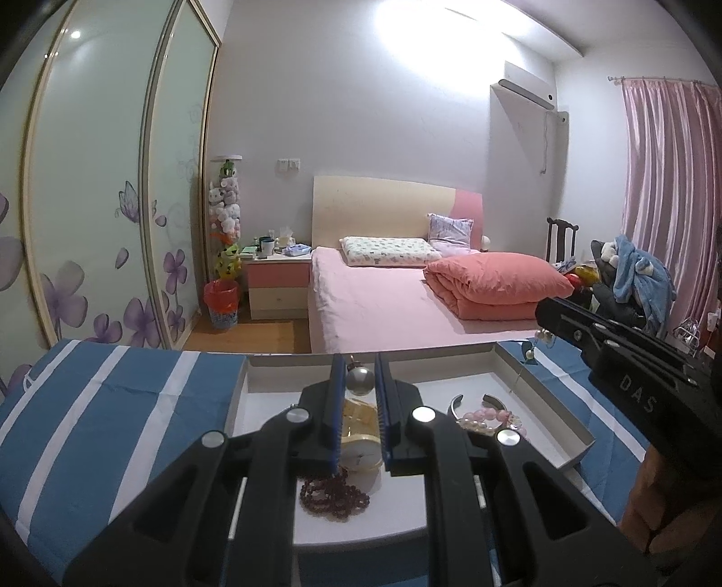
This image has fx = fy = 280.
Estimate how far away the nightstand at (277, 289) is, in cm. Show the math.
Physical size: about 45.4 cm
Endpoints: (277, 253), (277, 319)
Apparent size = 319 - 253 = 66 px
Distance from the camera = focal length * physical size / apparent size = 280 * 45.4 / 66 = 192.6 cm
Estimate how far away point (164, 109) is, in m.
0.945
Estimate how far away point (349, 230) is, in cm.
202.1
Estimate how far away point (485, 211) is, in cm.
223.6
